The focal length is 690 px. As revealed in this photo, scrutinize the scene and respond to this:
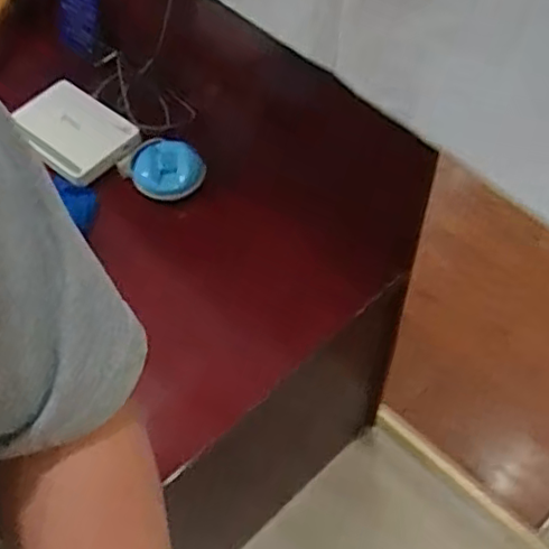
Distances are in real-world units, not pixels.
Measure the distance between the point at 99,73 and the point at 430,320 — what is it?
97.6 centimetres

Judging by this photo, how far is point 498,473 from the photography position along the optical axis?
1572 millimetres

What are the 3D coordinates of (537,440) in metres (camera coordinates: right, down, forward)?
(0.597, 0.378, 1.585)

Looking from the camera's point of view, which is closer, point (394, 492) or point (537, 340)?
point (394, 492)

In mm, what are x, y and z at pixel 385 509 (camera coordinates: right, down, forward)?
(233, 491, 1450)

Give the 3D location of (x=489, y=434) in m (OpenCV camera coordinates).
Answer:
(0.499, 0.372, 1.620)

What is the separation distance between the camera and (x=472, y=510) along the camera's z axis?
1.416 metres

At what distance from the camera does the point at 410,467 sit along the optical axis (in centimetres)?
146.5

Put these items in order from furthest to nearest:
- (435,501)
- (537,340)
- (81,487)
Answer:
1. (537,340)
2. (435,501)
3. (81,487)

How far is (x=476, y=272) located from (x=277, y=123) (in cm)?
78.0

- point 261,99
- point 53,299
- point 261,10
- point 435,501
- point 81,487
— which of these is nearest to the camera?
point 53,299

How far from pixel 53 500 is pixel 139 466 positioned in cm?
5.4

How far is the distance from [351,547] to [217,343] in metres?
0.539

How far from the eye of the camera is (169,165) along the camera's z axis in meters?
1.122

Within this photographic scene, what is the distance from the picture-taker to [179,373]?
4.132 feet

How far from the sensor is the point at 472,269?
67.58 inches

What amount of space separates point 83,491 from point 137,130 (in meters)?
0.870

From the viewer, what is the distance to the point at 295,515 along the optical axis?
146.9 centimetres

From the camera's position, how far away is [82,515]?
41.0 centimetres

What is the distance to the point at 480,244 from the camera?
1.695 m

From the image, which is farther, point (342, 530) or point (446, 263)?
point (446, 263)

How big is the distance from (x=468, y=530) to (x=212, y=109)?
3.167ft
